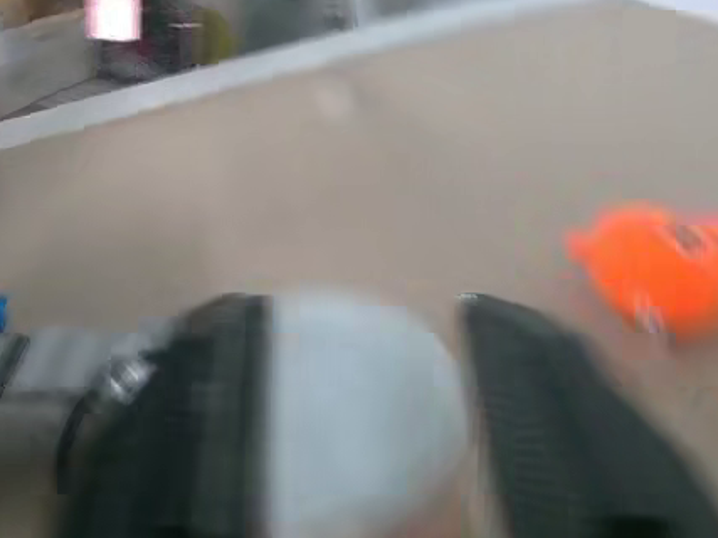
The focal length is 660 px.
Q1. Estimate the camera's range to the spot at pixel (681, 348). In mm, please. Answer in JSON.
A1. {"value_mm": 348}

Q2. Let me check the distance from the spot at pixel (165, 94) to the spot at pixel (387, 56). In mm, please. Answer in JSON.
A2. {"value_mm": 269}

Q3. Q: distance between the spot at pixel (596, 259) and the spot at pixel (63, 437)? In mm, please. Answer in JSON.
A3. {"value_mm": 291}

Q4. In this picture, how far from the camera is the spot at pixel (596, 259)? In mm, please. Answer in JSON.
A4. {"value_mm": 380}

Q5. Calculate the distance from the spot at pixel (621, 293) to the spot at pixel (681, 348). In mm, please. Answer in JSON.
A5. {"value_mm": 39}

